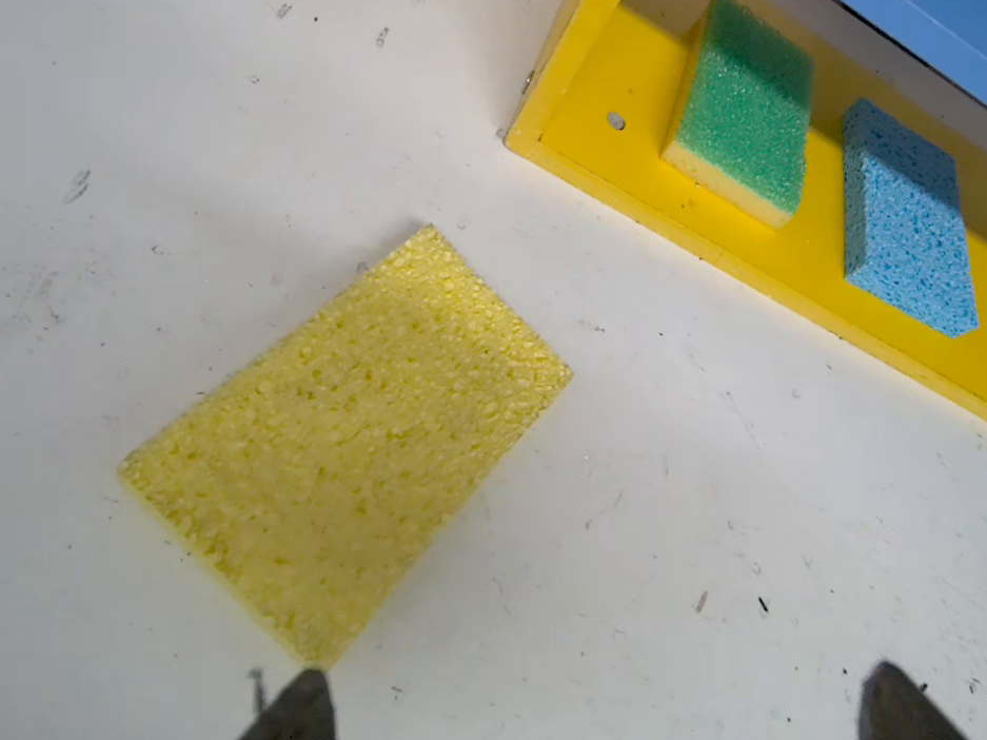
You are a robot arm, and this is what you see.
If the wrist camera rolled 180 degrees about its lens axis, on which side of the green sponge near (742, 110) would the blue sponge near (904, 211) appear, left or right?

left

After flipping this image so left swaps with right, is the green sponge near (742, 110) on the right or left?

left

To push the yellow sponge near (314, 474) toward the blue sponge near (904, 211), should I put my hand on the right or left side of the yellow sponge near (314, 474), as seen from the camera?

left

Would the green sponge near (742, 110) need a longer hook than the yellow sponge near (314, 474) to pull it in to the camera?

yes

